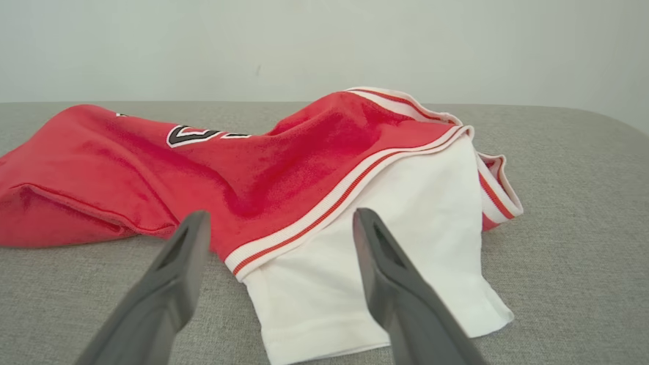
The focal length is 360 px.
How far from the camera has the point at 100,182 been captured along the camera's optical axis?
22.8 centimetres

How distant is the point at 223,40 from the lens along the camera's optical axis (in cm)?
59.0

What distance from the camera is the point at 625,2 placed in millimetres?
555

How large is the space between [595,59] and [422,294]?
2.250 ft

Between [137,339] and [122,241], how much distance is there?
190mm

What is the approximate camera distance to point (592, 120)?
45.5 cm

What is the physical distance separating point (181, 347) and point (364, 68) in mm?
532

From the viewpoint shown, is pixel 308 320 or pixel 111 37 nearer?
pixel 308 320

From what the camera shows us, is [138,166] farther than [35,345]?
Yes

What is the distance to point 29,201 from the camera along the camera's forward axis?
0.687 feet

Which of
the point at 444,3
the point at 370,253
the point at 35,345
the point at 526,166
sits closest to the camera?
the point at 370,253

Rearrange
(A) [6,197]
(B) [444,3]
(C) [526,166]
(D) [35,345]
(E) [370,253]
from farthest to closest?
1. (B) [444,3]
2. (C) [526,166]
3. (A) [6,197]
4. (D) [35,345]
5. (E) [370,253]

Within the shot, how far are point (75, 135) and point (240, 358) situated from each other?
237 millimetres

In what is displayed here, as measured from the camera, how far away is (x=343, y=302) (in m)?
0.183

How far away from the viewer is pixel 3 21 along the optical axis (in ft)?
1.881

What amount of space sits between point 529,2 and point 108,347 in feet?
2.198

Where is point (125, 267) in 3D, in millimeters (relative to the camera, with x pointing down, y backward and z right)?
(52, -209, -125)

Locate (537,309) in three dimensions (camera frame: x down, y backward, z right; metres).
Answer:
(0.070, -0.200, 0.117)

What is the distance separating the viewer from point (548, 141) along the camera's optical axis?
1.241 feet

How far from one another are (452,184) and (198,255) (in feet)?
0.514

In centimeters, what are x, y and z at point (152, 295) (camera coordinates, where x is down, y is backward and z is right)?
(2.4, -7.3, -3.7)

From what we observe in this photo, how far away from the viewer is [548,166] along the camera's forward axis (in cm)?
32.9

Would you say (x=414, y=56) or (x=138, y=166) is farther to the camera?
(x=414, y=56)
